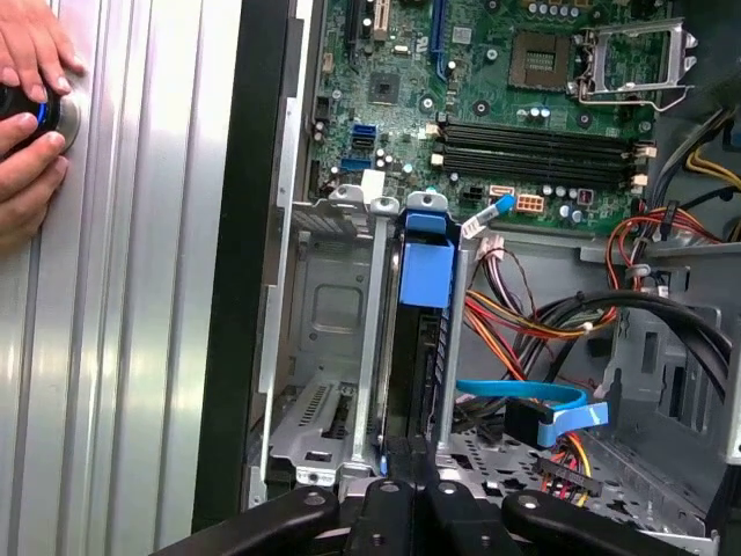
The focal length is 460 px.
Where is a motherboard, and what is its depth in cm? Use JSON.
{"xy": [461, 99], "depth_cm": 32.9}
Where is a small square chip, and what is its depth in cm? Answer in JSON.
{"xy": [384, 83], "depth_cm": 32.9}
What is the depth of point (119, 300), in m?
0.360
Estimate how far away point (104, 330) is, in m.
0.361
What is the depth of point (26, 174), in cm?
31.7
